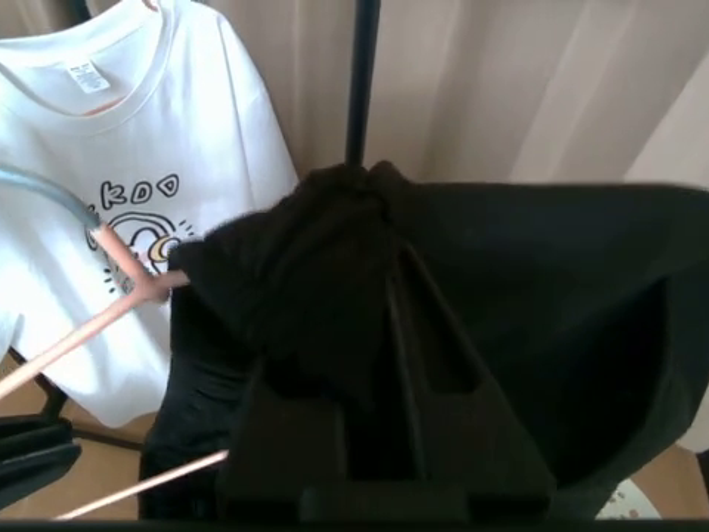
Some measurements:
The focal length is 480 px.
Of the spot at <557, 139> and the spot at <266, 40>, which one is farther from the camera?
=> spot at <557, 139>
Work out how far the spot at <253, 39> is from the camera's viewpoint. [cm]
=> 56.2
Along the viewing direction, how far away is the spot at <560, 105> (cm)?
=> 60.7
